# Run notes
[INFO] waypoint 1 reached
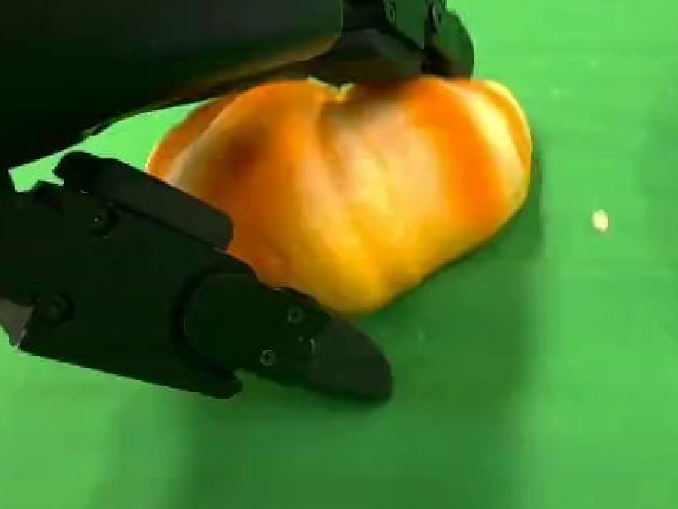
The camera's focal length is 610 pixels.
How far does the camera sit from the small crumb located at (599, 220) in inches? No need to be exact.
6 in
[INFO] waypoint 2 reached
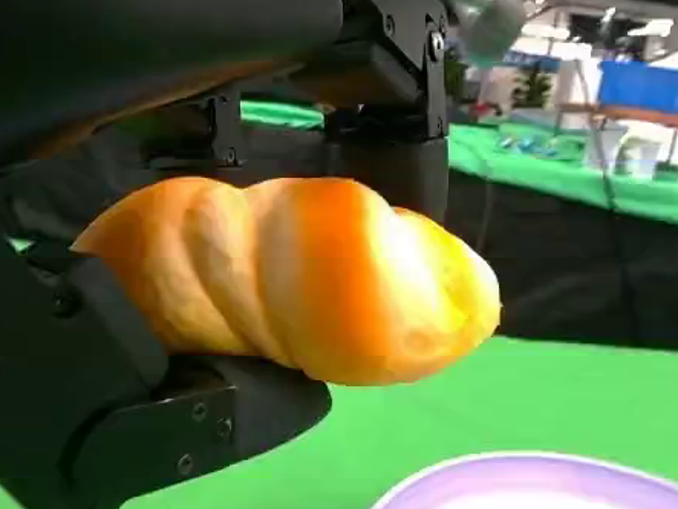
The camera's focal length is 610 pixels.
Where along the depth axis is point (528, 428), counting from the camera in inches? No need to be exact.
13 in
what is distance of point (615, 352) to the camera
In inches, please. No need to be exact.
18 in
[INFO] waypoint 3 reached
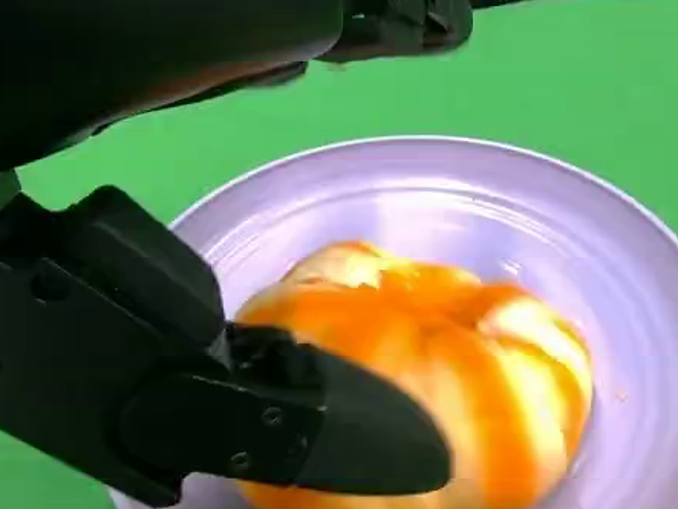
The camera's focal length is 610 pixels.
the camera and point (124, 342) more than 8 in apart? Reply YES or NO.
NO
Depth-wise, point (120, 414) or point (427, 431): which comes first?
point (120, 414)
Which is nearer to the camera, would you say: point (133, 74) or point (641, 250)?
point (133, 74)
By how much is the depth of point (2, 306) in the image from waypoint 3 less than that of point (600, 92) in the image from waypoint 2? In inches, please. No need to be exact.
34 in
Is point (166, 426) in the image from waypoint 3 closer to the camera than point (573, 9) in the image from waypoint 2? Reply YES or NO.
YES
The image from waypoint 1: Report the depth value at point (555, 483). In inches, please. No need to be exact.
4 in
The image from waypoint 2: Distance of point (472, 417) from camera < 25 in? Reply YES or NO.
YES
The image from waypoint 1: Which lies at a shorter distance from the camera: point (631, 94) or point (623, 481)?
point (623, 481)
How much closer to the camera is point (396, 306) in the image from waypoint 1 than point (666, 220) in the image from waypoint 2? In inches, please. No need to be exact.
27 in
